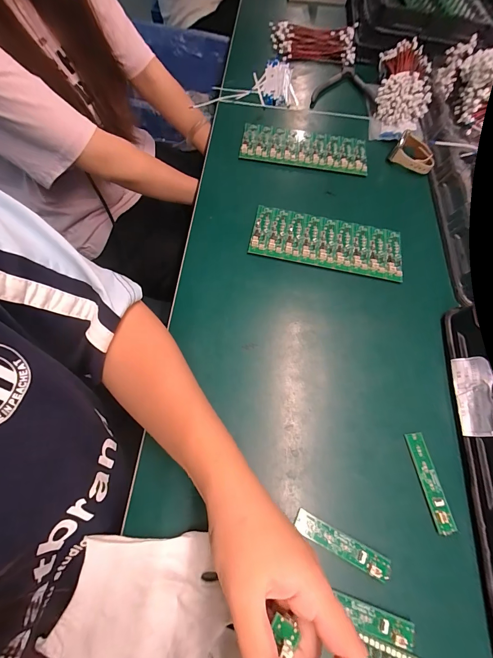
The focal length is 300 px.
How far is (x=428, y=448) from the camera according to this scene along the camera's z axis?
291mm

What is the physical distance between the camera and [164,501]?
26.0 cm

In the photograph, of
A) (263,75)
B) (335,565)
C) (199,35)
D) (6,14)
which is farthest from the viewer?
(199,35)

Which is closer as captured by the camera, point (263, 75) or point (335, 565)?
point (335, 565)

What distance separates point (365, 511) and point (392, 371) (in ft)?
0.465

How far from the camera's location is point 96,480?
0.761 ft

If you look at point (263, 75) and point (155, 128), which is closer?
point (263, 75)

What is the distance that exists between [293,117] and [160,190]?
0.263 m

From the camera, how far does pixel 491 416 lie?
0.896 feet

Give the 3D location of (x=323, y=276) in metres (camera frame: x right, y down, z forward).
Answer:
(0.096, -0.065, 0.368)

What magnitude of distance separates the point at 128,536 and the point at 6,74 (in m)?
0.509

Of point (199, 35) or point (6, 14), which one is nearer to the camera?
point (6, 14)

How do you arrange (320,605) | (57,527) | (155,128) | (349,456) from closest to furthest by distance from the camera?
1. (320,605)
2. (57,527)
3. (349,456)
4. (155,128)

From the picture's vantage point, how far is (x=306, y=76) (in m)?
0.566

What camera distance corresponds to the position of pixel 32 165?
1.373ft

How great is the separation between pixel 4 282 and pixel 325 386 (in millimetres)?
281

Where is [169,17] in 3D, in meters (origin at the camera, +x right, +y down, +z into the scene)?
(-0.265, -1.069, 1.021)

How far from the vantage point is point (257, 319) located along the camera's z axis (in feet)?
1.122

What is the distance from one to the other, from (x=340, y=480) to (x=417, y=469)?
75 mm

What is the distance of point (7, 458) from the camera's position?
0.169m

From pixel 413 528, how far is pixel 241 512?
180 millimetres

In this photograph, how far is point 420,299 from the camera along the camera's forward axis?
0.366 m

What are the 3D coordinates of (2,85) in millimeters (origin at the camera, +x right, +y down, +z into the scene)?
(-283, -283, 345)
